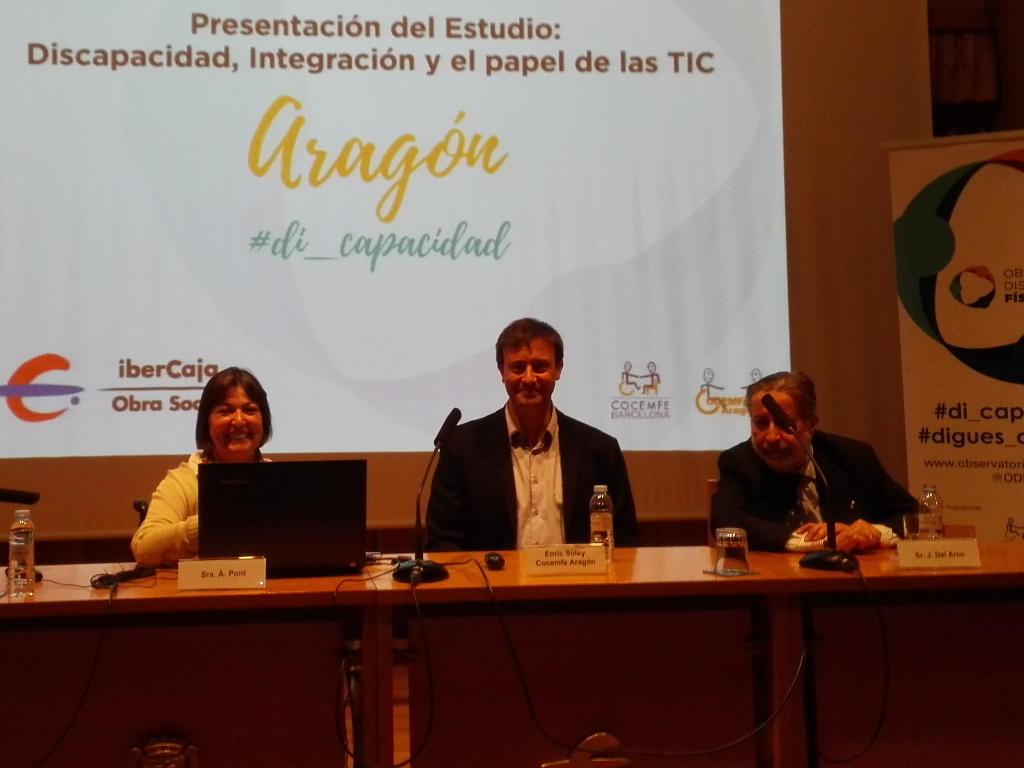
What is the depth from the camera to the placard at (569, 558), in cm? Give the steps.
Opposite edges: (521, 561), (607, 558)
True size across the view ≈ 20.4 cm
Size in pixels = √((607 − 521)² + (561 − 558)²) = 86 px
Focal length ≈ 1280 px
Distance from the camera = focal length × true size / size in pixels = 1280 × 20.4 / 86 = 303.6 cm
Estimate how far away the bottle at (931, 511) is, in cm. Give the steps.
Opposite edges: (931, 484), (931, 539)
True size across the view ≈ 13.9 cm
Size in pixels = 539 − 484 = 55 px
Distance from the camera = focal length × true size / size in pixels = 1280 × 13.9 / 55 = 323.5 cm
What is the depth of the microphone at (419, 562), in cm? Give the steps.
Opposite edges: (460, 410), (408, 582)
True size across the view ≈ 42.2 cm
Size in pixels = √((460 − 408)² + (582 − 410)²) = 180 px
Distance from the camera = focal length × true size / size in pixels = 1280 × 42.2 / 180 = 300.1 cm
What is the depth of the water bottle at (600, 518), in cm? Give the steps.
Opposite edges: (605, 485), (609, 561)
True size across the view ≈ 19.2 cm
Size in pixels = √((609 − 605)² + (561 − 485)²) = 76 px
Distance from the camera = focal length × true size / size in pixels = 1280 × 19.2 / 76 = 323.4 cm
